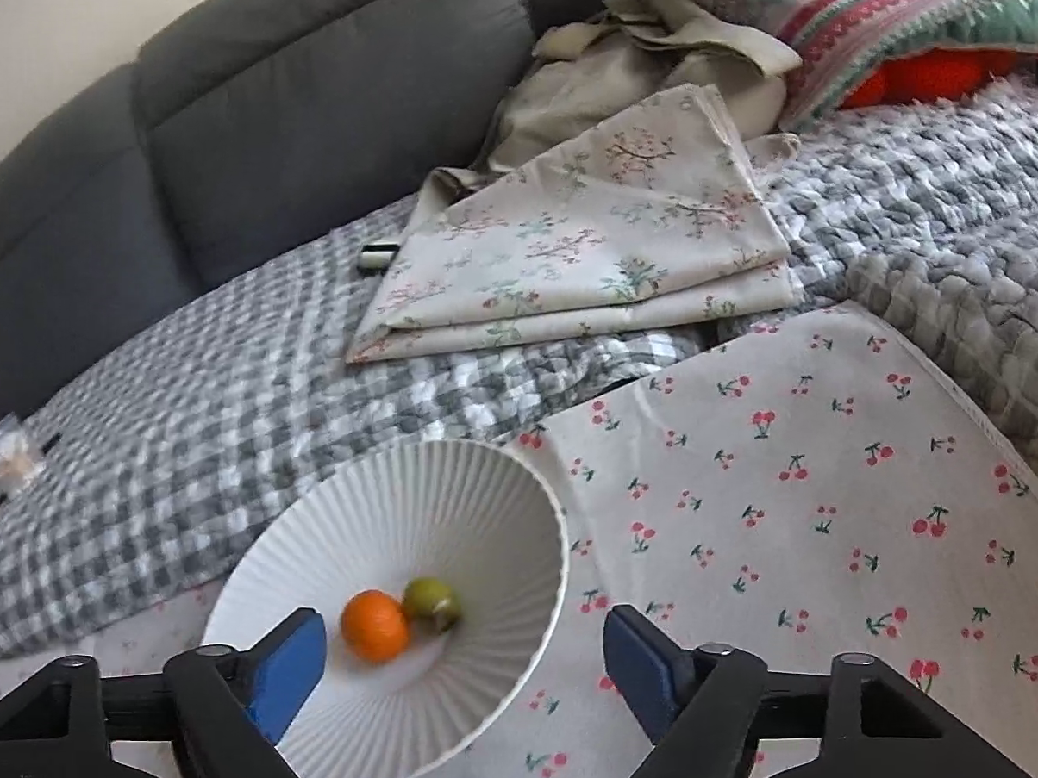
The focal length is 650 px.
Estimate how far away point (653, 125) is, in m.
0.44
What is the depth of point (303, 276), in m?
0.71
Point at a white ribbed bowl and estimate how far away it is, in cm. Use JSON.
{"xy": [457, 513], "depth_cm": 35.3}
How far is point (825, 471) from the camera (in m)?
0.27
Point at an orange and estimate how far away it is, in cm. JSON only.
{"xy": [376, 629], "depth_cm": 32.1}
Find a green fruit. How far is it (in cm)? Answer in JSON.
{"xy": [428, 598], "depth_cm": 32.9}
